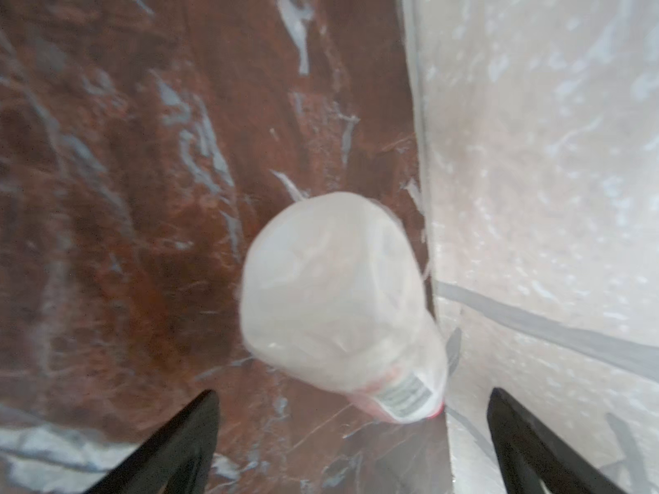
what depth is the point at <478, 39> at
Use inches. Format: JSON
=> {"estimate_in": 5.4}
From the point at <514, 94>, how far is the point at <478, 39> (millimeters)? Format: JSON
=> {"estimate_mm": 32}
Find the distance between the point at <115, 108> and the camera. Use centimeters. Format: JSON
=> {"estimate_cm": 7.8}
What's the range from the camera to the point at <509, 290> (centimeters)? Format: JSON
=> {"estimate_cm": 19.9}
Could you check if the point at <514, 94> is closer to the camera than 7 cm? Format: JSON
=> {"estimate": false}
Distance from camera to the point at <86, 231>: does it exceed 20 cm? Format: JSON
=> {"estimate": false}
